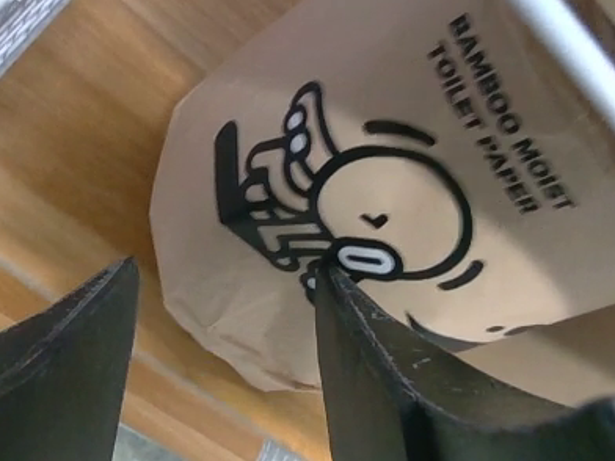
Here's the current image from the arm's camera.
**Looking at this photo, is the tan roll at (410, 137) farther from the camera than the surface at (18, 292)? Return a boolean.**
false

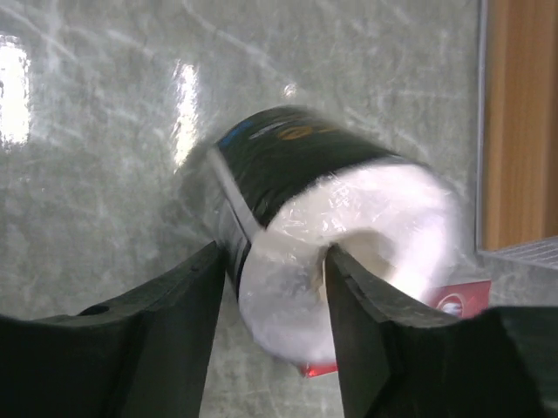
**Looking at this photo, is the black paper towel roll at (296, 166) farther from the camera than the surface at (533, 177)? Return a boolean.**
false

